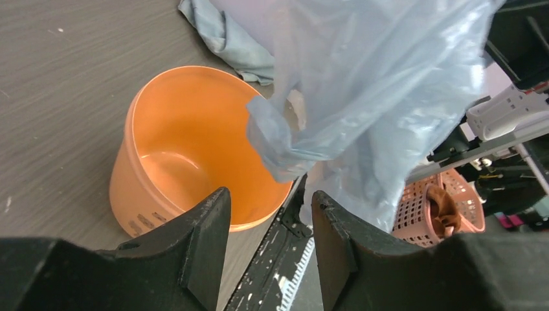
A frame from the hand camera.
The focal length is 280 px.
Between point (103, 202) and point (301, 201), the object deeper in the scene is point (301, 201).
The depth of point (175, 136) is 545 mm.
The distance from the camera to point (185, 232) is 83 mm.
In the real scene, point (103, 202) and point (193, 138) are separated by 193 mm, point to point.
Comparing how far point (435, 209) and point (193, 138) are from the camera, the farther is point (435, 209).
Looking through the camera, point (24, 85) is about 475 mm away.
